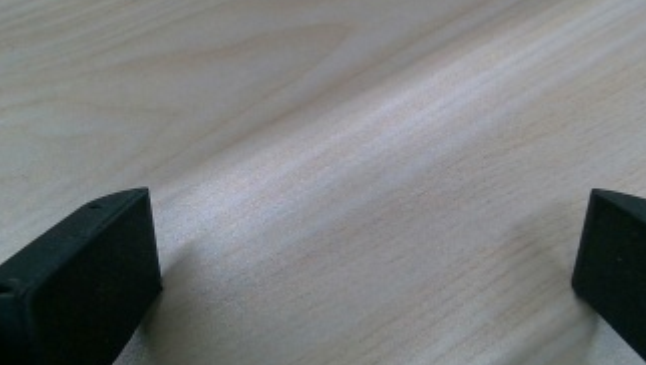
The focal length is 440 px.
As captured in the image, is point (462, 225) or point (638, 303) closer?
point (638, 303)

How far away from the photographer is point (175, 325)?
13.3cm

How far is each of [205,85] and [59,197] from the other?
2.66 inches

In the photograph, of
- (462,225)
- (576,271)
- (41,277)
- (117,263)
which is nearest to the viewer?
(41,277)

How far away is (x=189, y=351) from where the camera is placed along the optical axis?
12.9 cm

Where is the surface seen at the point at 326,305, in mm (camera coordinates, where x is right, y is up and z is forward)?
(1, -38, 135)

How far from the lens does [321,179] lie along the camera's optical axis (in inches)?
6.10

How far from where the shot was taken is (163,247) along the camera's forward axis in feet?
0.470

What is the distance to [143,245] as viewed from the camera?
0.095 metres

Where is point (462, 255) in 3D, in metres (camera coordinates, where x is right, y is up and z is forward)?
(0.046, -0.024, 0.142)

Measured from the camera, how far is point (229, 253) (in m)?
0.143

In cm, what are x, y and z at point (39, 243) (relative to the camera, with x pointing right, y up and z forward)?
(-4.9, -1.1, 7.4)

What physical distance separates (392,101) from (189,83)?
8.1 centimetres

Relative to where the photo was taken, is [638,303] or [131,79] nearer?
[638,303]

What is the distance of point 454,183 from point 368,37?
0.247 ft

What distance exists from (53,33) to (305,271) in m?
0.155

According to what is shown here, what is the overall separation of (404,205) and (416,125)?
34mm

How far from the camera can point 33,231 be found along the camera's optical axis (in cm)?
14.8

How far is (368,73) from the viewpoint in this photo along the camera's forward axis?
17.7cm

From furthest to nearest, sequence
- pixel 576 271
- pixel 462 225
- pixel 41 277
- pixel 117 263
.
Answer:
pixel 462 225 > pixel 576 271 > pixel 117 263 > pixel 41 277

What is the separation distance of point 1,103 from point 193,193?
0.301 feet

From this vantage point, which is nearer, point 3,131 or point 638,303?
point 638,303

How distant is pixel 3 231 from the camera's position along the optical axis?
0.484ft
